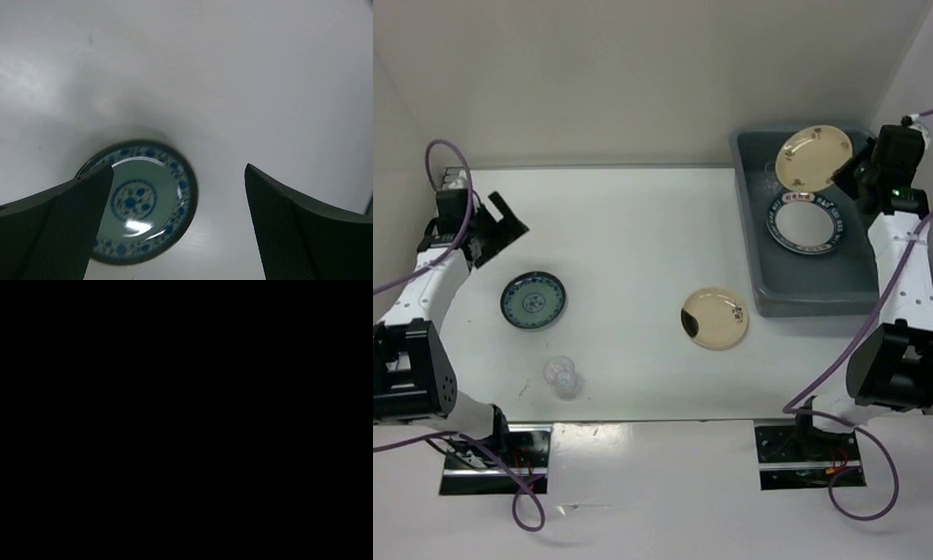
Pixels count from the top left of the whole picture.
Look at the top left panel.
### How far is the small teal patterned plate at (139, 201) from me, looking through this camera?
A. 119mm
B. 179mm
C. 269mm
C

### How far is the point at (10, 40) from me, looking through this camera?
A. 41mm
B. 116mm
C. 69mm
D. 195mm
D

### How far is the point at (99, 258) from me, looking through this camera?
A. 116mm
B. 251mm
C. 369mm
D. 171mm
B

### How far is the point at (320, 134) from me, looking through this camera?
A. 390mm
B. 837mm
A

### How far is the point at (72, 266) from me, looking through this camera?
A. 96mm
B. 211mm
A

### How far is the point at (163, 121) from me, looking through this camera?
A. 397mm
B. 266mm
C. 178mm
B

